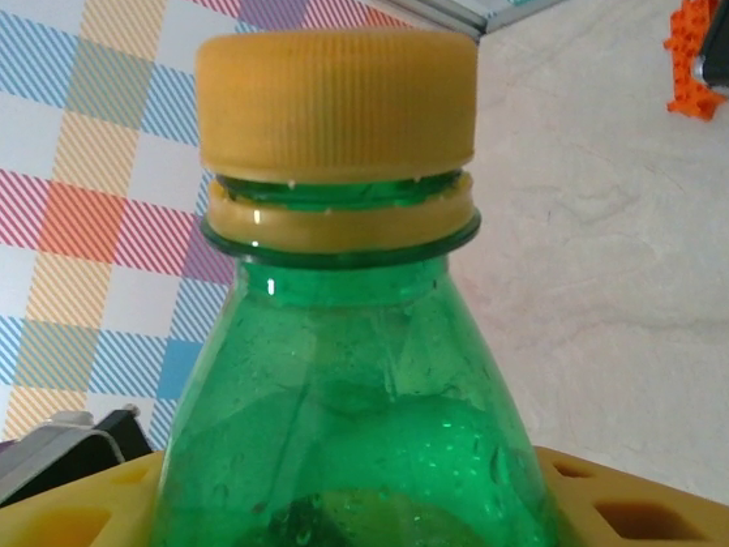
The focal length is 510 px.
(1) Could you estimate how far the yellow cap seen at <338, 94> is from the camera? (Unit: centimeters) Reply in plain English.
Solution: Roughly 5.6 cm.
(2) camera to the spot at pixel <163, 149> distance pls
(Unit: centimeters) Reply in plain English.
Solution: Close to 65.3 cm.
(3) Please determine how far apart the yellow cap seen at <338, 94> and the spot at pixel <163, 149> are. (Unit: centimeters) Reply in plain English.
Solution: Roughly 66.5 cm in a straight line.
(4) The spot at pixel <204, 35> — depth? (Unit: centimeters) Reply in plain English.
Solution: I'd estimate 65.7 cm.
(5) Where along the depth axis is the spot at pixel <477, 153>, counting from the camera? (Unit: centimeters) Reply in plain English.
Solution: Looks like 71.5 cm.
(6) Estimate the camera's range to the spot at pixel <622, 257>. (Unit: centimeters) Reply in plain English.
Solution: 48.4 cm from the camera.
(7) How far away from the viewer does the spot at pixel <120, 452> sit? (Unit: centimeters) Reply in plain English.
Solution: Depth: 14.1 cm.
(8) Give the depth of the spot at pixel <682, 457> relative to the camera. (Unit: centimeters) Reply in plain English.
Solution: It's 40.2 cm away.
